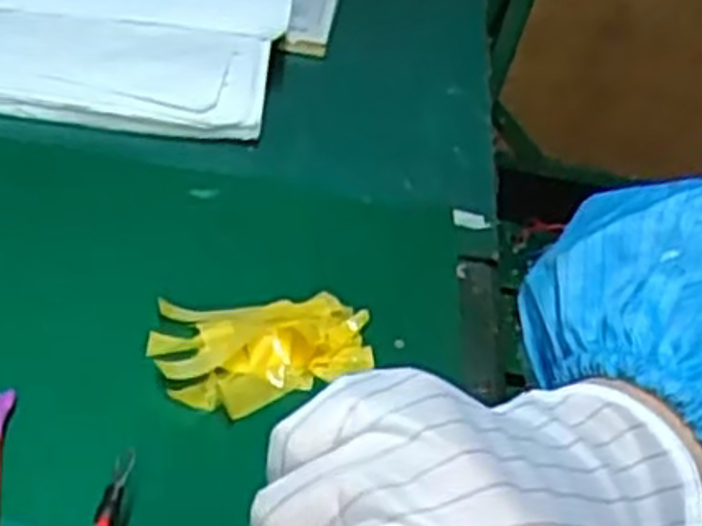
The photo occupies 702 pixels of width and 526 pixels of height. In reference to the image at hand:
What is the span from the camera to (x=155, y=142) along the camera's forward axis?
1.855ft

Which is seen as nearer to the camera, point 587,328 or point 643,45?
point 587,328

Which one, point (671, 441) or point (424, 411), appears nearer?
point (424, 411)

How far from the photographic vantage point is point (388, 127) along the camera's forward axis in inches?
24.29

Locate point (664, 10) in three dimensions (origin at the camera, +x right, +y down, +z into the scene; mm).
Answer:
(263, -213, 950)

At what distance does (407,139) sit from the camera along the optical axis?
612 mm

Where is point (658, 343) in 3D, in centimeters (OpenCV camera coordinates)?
(9.2, 2.5, 33.1)

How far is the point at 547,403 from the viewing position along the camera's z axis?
0.314 meters

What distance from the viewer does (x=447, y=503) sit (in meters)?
0.245

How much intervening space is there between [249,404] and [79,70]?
236mm

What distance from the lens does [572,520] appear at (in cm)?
25.8

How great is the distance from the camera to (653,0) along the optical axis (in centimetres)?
94.3

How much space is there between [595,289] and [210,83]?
0.955 feet

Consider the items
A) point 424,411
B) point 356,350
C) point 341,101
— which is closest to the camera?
point 424,411

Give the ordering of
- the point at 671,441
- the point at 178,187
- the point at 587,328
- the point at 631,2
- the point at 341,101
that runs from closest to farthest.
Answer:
the point at 671,441
the point at 587,328
the point at 178,187
the point at 341,101
the point at 631,2

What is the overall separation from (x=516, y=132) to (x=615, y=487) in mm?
809

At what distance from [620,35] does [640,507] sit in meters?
0.748

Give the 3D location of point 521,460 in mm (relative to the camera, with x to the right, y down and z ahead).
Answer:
(42, 50, 268)

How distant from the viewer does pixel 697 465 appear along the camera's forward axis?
1.016 feet

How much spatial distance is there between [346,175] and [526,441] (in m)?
0.308

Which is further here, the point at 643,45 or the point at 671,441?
the point at 643,45

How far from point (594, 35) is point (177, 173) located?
55.1cm

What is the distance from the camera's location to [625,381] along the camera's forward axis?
324 millimetres
